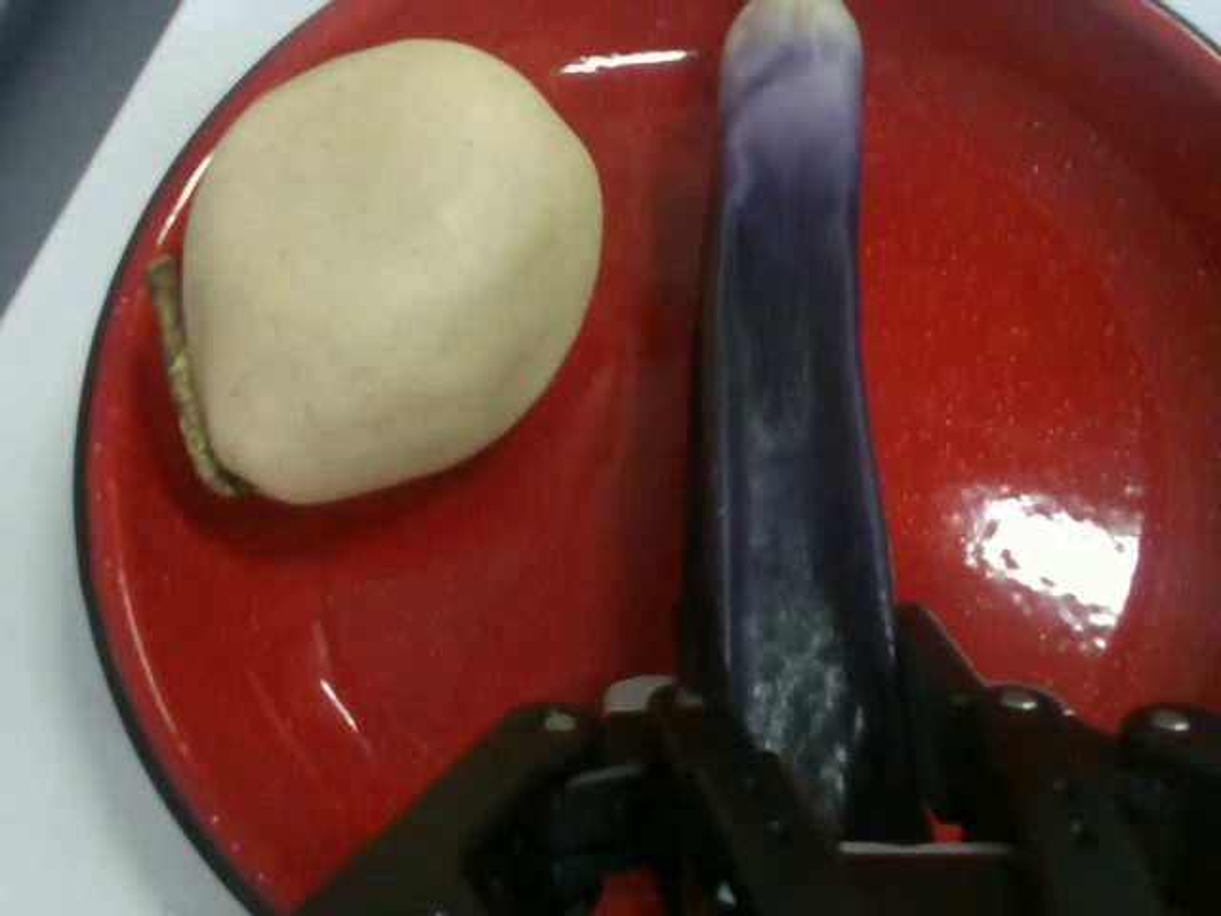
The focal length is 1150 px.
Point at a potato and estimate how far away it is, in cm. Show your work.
Pixel: (382, 289)
Opposite edges: (161, 323), (602, 212)
Apparent span = √((602 - 161)² + (323 - 212)²) = 455 px
Physical span ≈ 8.3 cm
Distance = focal length · physical span / apparent span = 1150 · 8.3 / 455 = 21.0 cm
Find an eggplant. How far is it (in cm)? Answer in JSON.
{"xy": [786, 437], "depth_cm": 18.6}
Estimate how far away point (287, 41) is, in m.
0.243
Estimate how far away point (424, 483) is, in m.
0.240
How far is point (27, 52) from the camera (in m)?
0.287
